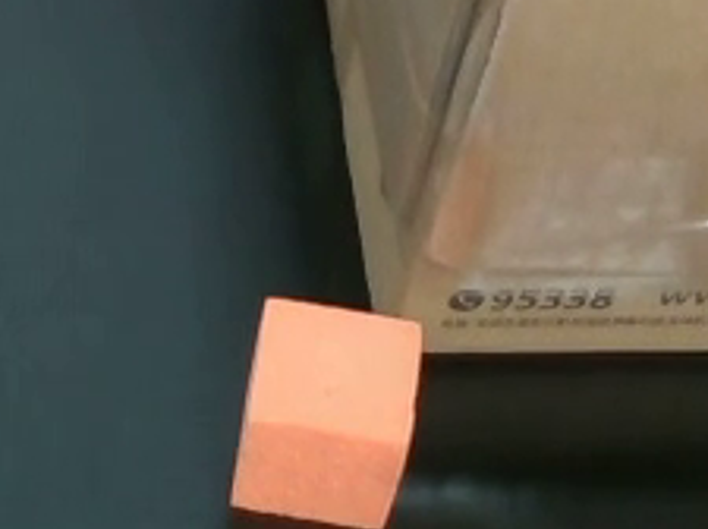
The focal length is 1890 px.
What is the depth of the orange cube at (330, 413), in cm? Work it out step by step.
Physical size ≈ 4.9 cm
Opposite edges: (312, 522), (347, 313)
Size in pixels = √((347 − 312)² + (522 − 313)²) = 212 px
Distance = focal length × physical size / size in pixels = 1890 × 4.9 / 212 = 43.7 cm
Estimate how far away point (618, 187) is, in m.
0.41
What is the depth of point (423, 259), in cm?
43.6
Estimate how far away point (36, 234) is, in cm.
49.4
